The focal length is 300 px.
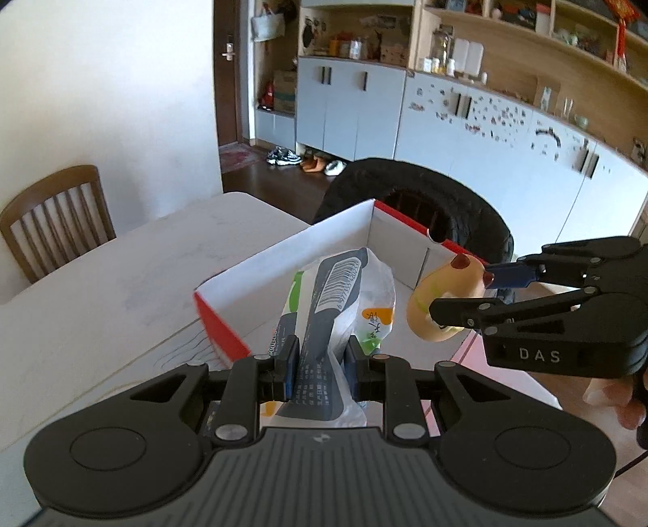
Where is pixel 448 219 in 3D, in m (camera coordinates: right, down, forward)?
(0.275, -0.112, 0.614)

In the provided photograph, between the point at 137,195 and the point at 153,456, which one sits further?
the point at 137,195

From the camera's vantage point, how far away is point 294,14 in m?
2.001

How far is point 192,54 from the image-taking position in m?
0.875

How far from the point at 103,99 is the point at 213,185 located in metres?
0.672

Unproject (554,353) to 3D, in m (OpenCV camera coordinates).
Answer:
(0.095, 0.033, 0.093)

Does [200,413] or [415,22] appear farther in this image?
[415,22]

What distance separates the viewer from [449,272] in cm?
19.2

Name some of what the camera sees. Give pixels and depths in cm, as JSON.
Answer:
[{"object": "snack bag", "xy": [335, 300], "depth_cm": 13.7}]

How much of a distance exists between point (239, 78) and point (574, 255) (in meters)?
3.139

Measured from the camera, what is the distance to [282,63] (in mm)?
2270

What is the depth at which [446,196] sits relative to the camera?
0.646 metres

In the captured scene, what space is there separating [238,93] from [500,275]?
10.279 ft

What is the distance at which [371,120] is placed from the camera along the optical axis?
1919mm

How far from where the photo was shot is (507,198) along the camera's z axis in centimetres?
153.5

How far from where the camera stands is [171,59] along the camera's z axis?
832 millimetres

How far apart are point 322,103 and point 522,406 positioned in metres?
2.459

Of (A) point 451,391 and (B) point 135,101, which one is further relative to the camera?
(B) point 135,101
